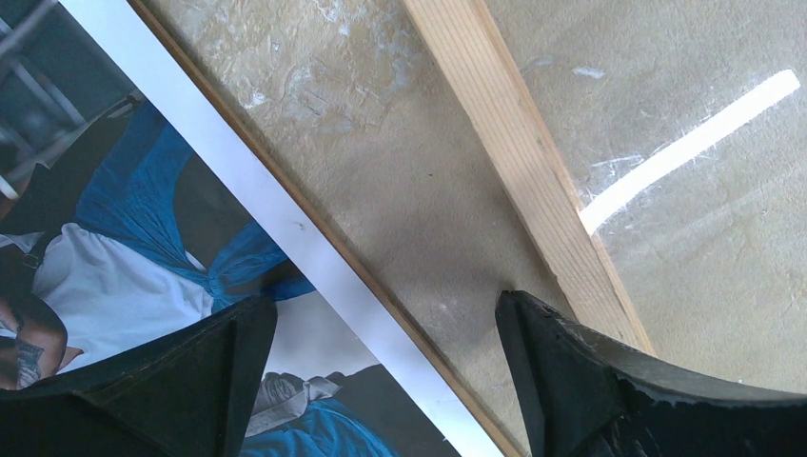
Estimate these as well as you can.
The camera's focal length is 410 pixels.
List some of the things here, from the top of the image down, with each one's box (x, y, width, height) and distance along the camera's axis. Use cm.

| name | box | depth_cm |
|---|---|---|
| wooden strip | [403, 0, 252, 354] | 11.5 |
| mounted photo print | [0, 0, 501, 457] | 14.0 |
| white tape strip | [581, 70, 219, 164] | 12.3 |

